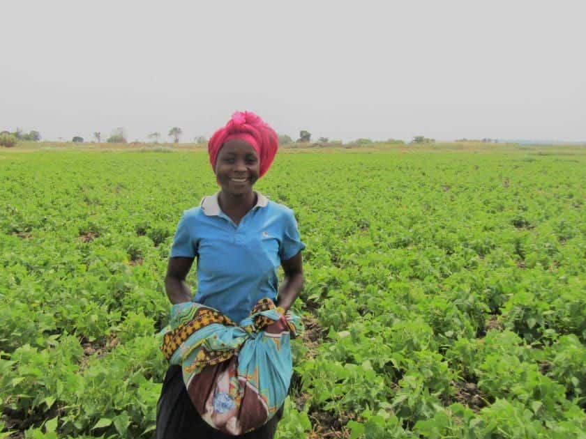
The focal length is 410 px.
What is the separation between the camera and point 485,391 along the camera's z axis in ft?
12.0

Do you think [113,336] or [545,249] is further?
[545,249]

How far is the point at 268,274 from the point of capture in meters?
2.00

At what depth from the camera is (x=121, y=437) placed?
2.86m

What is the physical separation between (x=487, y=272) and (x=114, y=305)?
5199 mm

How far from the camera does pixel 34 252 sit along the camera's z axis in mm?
6983

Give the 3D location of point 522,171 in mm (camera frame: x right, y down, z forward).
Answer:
(13883, -2957, 25383)

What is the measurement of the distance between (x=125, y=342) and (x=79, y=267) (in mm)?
2468

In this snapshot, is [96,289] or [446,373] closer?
[446,373]

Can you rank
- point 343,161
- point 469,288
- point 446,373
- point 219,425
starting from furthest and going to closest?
point 343,161 > point 469,288 > point 446,373 > point 219,425

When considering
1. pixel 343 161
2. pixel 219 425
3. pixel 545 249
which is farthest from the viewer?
pixel 343 161

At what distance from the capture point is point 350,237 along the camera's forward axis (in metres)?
8.38

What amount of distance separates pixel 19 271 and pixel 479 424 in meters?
5.74

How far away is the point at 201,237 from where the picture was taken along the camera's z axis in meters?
2.00

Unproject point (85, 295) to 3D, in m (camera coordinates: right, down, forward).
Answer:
(-2.55, 0.93, 5.02)

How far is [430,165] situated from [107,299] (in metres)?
27.4

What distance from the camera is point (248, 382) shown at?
1.69 meters

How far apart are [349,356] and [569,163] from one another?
118ft

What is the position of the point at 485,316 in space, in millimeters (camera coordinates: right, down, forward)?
(2363, 1189, 5203)

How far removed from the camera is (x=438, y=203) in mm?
13565

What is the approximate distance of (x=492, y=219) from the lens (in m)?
10.6

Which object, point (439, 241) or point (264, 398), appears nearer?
point (264, 398)

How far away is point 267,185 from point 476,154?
111ft
